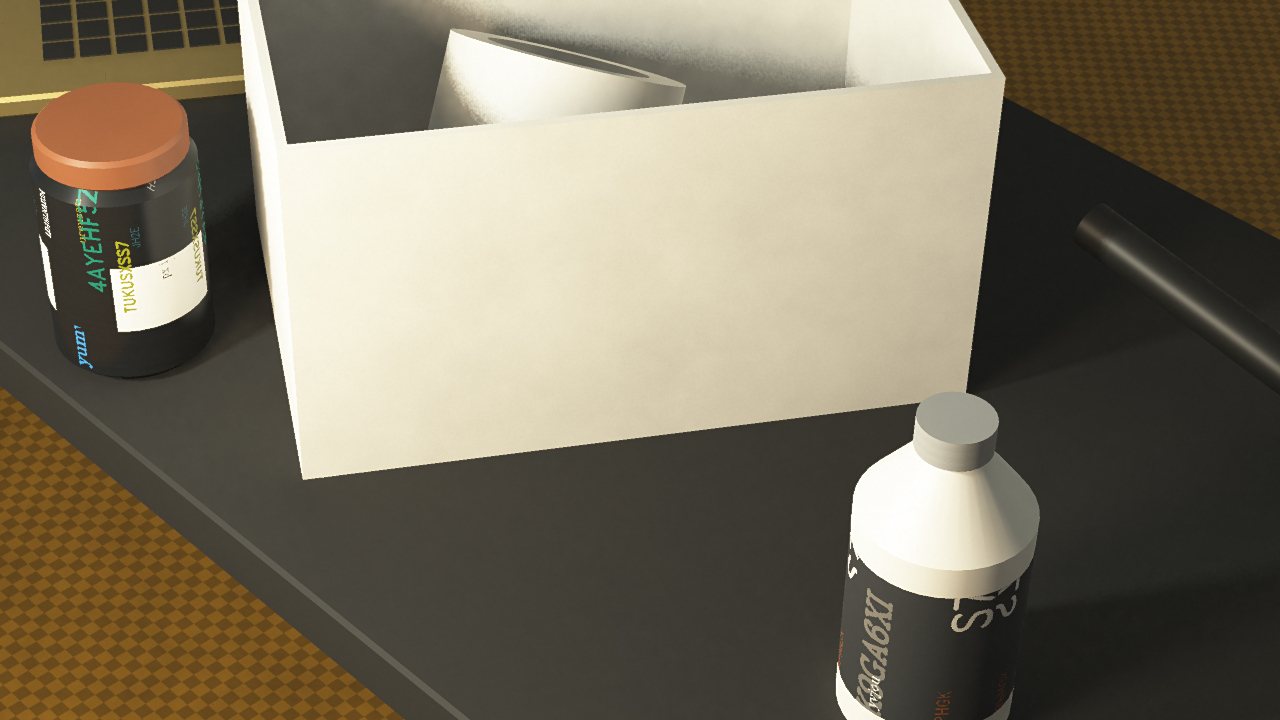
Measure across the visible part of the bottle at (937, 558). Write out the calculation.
Real size ≈ 6.8 cm
Edges: (848, 550), (1031, 568)
Size in pixels = √((1031 − 848)² + (568 − 550)²) = 184 px
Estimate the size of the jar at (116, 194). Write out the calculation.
Real size ≈ 13.2 cm
Edges: (104, 83), (137, 377)
Size in pixels = √((137 − 104)² + (377 − 83)²) = 296 px
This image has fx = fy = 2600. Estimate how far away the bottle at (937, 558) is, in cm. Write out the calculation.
Depth = focal length × real size ÷ size in pixels = 2600 × 6.8 ÷ 184 = 96.1 cm
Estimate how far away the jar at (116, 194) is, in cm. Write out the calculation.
Depth = focal length × real size ÷ size in pixels = 2600 × 13.2 ÷ 296 = 115.9 cm
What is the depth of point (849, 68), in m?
1.285
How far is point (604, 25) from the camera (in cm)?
124.6
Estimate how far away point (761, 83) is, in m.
1.286
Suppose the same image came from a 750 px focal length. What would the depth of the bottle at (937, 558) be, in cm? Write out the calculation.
Depth = focal length × real size ÷ size in pixels = 750 × 6.8 ÷ 184 = 27.7 cm
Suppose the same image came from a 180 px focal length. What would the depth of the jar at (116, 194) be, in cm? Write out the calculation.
Depth = focal length × real size ÷ size in pixels = 180 × 13.2 ÷ 296 = 8.0 cm
